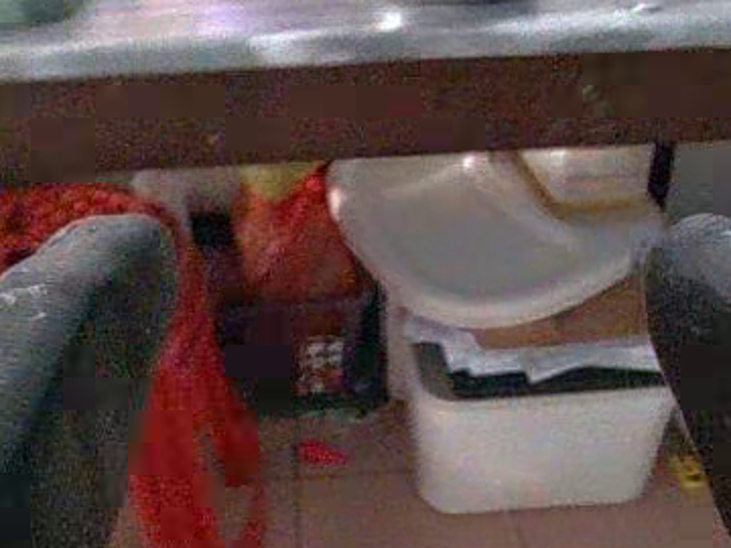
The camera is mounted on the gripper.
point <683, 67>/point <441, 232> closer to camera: point <683, 67>
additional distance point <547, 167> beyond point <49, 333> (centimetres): 107
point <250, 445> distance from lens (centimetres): 106
